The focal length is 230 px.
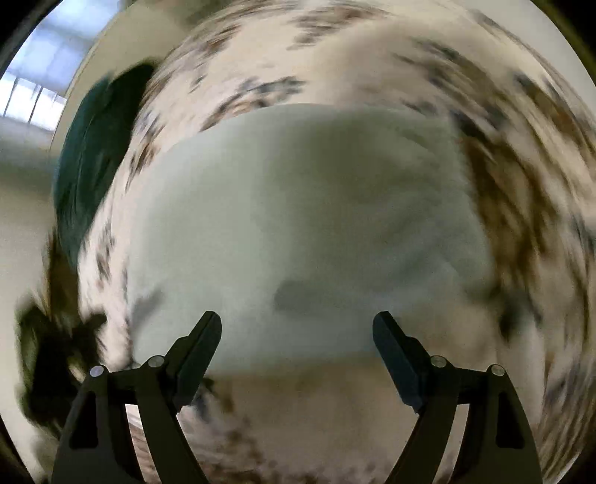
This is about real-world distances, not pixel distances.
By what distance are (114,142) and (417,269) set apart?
109.0 centimetres

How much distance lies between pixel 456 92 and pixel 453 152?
96 millimetres

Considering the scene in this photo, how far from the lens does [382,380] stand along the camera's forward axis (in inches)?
6.49

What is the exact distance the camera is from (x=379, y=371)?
168mm

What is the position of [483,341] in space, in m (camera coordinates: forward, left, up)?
(0.132, -0.154, -0.072)

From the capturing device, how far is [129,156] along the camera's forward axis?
0.591 m

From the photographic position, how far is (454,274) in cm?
15.5

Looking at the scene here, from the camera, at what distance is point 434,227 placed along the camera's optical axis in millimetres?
166

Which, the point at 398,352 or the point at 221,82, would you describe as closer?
the point at 398,352

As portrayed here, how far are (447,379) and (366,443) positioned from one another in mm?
164

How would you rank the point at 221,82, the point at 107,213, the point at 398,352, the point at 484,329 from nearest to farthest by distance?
the point at 398,352 → the point at 484,329 → the point at 221,82 → the point at 107,213

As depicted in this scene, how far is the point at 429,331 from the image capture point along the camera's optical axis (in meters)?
0.156

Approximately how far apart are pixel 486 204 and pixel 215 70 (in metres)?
0.610

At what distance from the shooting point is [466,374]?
0.201 feet

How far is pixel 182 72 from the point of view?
54.1 cm

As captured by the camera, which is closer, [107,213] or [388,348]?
[388,348]

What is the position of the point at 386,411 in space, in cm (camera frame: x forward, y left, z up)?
(15.5, -7.9, -13.8)
